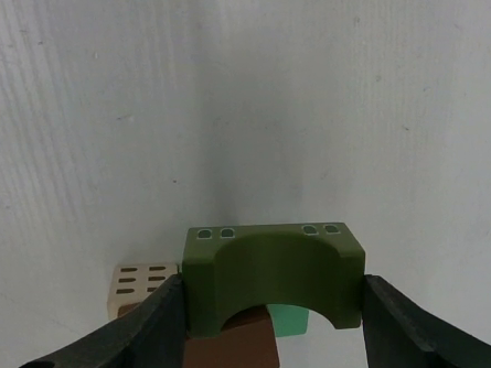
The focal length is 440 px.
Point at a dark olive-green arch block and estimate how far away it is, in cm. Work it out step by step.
Pixel: (308, 266)
Endpoints: (185, 283), (363, 275)
Apparent size = √((363 − 185)² + (283 − 275)²) = 178 px
Real size ≈ 5.8 cm
Distance = focal length × real size ÷ apparent size = 440 × 5.8 ÷ 178 = 14.3 cm
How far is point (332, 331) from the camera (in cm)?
25.4
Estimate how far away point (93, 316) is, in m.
0.213
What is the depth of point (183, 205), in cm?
19.8
